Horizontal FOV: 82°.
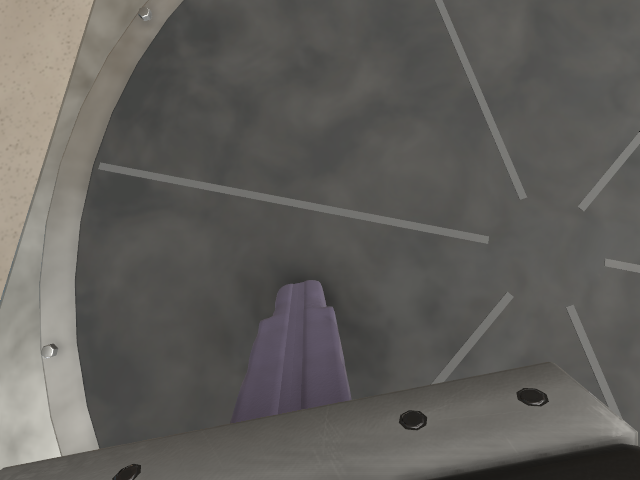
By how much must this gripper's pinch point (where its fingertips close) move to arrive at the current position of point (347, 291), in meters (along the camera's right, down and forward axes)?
(0.023, -0.005, 0.011)

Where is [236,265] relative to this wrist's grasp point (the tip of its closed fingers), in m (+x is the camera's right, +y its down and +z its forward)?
(-0.037, -0.018, 0.015)

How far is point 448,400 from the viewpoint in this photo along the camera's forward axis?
0.066 metres

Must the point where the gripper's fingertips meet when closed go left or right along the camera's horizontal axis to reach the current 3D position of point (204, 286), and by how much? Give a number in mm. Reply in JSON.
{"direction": "left", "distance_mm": 54}

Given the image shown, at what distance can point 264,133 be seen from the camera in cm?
20.8

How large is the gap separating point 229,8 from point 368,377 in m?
0.226

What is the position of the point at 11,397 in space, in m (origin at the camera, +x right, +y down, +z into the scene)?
(-0.197, 0.100, 0.233)

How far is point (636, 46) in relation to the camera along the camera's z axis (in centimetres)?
20.6

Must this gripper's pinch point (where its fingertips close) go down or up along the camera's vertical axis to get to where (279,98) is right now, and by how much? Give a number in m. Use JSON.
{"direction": "up", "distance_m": 0.114}

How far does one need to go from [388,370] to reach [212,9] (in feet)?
0.756

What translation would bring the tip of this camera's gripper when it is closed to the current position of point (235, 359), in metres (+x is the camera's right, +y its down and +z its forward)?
(-0.036, 0.030, 0.009)

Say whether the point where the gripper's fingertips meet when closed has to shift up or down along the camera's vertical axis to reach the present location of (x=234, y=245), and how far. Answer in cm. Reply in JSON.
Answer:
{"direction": "up", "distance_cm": 2.9}

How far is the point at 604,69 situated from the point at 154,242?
0.881 ft

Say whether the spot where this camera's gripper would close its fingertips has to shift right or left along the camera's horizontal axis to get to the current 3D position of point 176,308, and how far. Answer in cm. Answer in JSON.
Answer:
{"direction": "left", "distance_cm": 6.9}

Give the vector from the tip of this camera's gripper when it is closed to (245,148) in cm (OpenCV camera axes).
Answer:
(-3.4, -8.4, 2.4)

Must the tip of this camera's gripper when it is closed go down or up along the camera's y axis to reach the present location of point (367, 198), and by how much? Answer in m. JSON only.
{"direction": "up", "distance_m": 0.055}

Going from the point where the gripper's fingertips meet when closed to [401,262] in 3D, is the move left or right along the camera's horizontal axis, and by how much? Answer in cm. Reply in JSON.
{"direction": "right", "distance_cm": 5.2}

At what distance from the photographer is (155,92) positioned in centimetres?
21.4

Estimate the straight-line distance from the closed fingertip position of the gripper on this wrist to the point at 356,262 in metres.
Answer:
0.037

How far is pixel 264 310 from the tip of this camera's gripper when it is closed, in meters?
0.025
